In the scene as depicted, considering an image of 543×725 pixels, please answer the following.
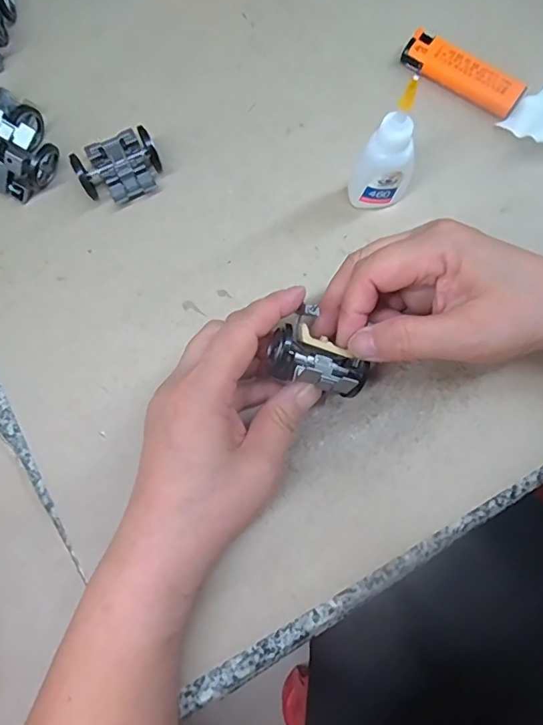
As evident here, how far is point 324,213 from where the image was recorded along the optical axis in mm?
306

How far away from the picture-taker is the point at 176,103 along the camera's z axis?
1.077 feet

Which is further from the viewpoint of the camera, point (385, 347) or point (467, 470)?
point (467, 470)

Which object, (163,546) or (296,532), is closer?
(163,546)

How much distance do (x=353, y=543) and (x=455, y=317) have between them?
12.7 cm

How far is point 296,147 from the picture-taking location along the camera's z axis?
1.052ft

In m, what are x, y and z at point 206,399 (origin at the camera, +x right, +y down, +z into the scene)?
(-0.027, 0.016, 0.210)

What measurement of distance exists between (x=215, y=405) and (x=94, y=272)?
0.139m

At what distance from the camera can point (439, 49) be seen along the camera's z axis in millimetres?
322

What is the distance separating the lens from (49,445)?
273mm

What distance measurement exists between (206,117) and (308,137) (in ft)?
0.223

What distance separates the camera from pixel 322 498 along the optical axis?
0.263m

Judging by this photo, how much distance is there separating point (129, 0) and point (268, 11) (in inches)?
3.83

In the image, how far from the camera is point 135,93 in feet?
1.084

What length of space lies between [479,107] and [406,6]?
0.321 ft

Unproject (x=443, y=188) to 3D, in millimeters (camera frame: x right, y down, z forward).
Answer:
(108, -109, 312)

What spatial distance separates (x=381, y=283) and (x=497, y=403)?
0.107 metres

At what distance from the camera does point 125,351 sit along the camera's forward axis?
11.27 inches

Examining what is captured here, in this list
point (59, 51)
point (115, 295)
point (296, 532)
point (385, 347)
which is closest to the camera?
point (385, 347)

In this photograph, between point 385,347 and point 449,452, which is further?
point 449,452

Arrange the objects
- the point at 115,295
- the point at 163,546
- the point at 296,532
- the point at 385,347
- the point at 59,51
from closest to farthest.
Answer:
1. the point at 163,546
2. the point at 385,347
3. the point at 296,532
4. the point at 115,295
5. the point at 59,51

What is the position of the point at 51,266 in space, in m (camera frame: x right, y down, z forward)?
(-0.132, -0.058, 0.299)

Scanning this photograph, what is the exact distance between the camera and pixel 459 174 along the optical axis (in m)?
0.312
